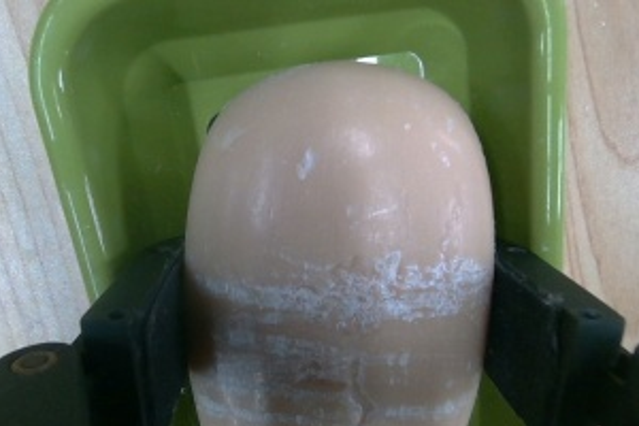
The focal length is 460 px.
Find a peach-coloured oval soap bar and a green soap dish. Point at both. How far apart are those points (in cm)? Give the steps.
Peach-coloured oval soap bar: pixel (339, 250), depth: about 6.3 cm
Green soap dish: pixel (141, 62), depth: about 9.5 cm
Gap across the image: about 5.5 cm
Depth gap = 9.5 - 6.3 = 3.2 cm
Straight-line distance = sqrt(gap across the image^2 + depth gap^2) = sqrt(5.5^2 + 3.2^2) = 6.4 cm
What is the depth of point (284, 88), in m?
0.067
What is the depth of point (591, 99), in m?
0.118
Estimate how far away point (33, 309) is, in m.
0.123
